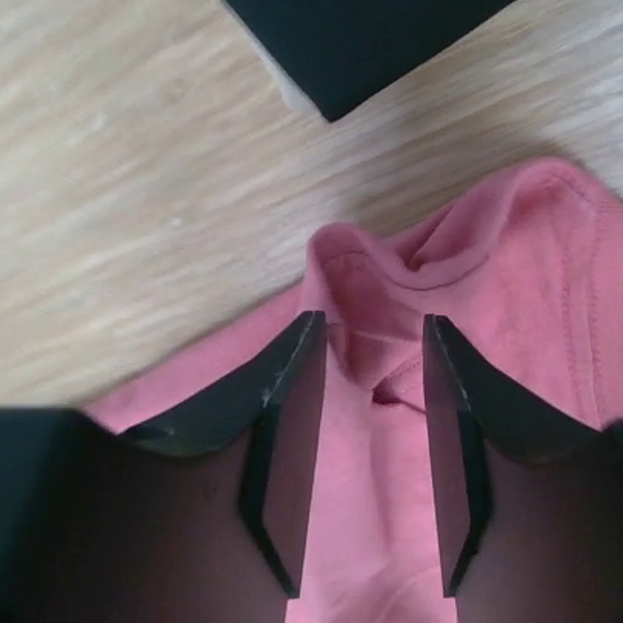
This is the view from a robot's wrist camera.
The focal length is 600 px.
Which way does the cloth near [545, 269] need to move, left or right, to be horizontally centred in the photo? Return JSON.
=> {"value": "left"}
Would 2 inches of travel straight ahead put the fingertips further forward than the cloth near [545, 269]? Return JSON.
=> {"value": true}
